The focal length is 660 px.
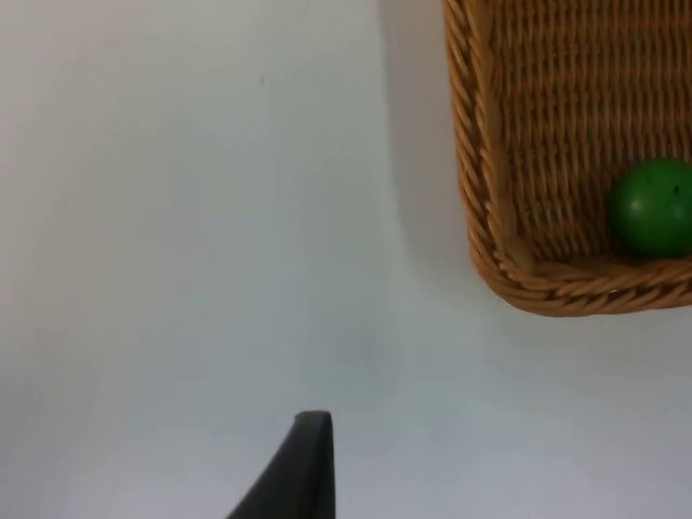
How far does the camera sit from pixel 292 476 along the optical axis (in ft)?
0.295

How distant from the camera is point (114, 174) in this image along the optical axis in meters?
0.331

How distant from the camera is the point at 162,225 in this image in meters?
0.328

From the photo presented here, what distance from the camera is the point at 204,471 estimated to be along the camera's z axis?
12.20 inches

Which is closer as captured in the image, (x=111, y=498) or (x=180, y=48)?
(x=111, y=498)

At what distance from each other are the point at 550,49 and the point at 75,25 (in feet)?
0.793

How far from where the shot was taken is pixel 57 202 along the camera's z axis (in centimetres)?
32.8

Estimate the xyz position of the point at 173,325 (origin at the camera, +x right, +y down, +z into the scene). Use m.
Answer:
(-0.085, 0.026, 0.320)

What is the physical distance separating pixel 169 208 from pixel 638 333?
0.236 metres

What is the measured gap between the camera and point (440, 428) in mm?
314

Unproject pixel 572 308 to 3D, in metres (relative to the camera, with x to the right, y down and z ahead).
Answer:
(0.087, 0.015, 0.261)

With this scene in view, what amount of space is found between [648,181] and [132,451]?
0.262m

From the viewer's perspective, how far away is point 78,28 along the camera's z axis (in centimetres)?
34.3

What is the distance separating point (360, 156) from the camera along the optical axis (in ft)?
1.098

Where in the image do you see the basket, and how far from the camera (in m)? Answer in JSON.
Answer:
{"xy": [477, 163], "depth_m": 0.275}

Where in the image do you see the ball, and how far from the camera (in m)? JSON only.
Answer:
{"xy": [653, 208], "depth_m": 0.285}

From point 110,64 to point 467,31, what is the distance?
180 mm
